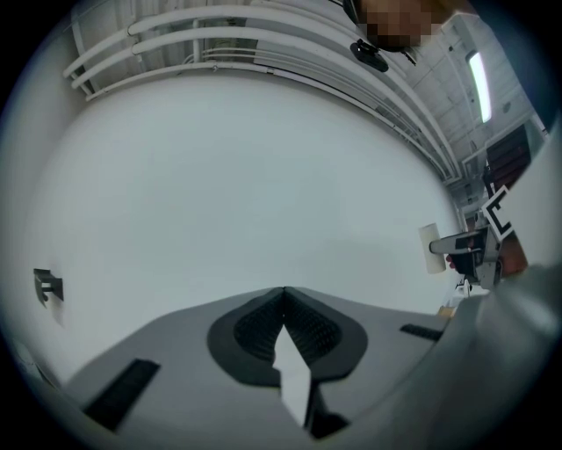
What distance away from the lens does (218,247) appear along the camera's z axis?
12.78 inches

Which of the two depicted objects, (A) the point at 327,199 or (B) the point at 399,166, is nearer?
(A) the point at 327,199

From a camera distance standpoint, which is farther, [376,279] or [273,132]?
[273,132]

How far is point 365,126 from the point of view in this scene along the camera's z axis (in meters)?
0.826

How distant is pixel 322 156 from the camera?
1.742 ft

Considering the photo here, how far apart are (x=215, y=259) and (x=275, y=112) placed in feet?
2.294

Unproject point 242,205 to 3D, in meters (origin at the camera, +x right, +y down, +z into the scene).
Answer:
(-0.112, -0.053, 0.374)

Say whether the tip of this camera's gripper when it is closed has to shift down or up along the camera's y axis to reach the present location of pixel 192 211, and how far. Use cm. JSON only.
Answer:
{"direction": "up", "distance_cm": 8.7}

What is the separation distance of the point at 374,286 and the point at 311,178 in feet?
1.584

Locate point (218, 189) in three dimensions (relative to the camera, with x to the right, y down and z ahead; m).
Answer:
(-0.189, -0.102, 0.367)

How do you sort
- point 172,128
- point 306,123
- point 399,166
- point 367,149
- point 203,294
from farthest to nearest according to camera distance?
point 399,166
point 367,149
point 306,123
point 172,128
point 203,294

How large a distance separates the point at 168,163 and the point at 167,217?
0.196 metres

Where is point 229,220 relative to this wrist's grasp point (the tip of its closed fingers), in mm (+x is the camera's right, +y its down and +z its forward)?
(-152, -63, 242)

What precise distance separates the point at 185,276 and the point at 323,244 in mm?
405

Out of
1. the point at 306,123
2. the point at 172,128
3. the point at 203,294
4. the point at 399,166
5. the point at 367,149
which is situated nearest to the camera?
the point at 203,294

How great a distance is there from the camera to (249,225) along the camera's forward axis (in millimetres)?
363

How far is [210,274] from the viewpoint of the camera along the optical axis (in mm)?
300

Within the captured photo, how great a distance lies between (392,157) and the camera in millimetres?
803

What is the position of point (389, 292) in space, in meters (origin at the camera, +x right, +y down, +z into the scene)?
(0.464, 0.296, 0.438)

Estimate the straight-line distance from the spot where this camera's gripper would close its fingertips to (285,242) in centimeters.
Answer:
26.9

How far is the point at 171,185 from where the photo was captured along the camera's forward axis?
32.9 centimetres

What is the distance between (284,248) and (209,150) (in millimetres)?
417

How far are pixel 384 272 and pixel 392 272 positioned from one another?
0.216ft

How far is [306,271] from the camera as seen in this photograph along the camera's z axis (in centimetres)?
37.1

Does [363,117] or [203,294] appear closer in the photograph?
[203,294]

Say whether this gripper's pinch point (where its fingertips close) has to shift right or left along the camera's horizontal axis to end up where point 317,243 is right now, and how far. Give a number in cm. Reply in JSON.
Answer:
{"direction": "right", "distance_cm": 10.5}

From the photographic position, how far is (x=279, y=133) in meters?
0.504
